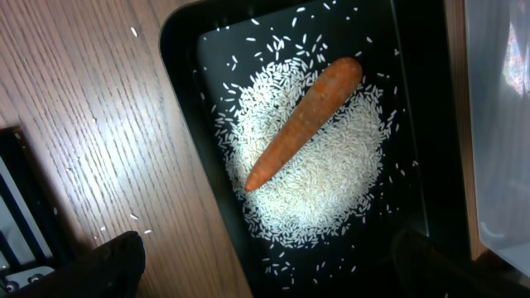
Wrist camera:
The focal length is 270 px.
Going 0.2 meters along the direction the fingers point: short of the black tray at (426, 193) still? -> No
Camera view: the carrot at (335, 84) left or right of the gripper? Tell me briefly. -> Right, I think.
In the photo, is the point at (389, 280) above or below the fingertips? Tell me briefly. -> The point at (389, 280) appears below the fingertips in the photo.
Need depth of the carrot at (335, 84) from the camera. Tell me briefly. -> Depth: 0.194 meters.
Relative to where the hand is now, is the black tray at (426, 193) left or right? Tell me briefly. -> Right, I think.
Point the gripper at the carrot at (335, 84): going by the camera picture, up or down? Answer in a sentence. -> Head up to aim at the carrot at (335, 84).
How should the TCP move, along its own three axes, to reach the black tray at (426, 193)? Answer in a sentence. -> It's 0.150 meters to the right, 0.075 meters down and 0.137 meters forward in the gripper's frame.
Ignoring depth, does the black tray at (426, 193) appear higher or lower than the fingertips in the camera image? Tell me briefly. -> In the camera image, the black tray at (426, 193) appears higher than the fingertips.
